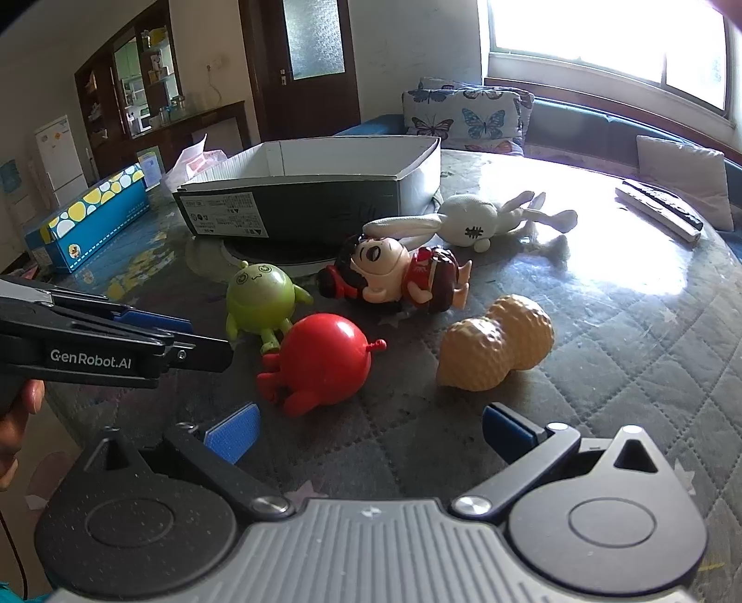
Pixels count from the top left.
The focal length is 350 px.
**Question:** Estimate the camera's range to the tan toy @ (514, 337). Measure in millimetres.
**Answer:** 179

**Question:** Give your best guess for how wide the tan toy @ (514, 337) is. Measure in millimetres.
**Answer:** 36

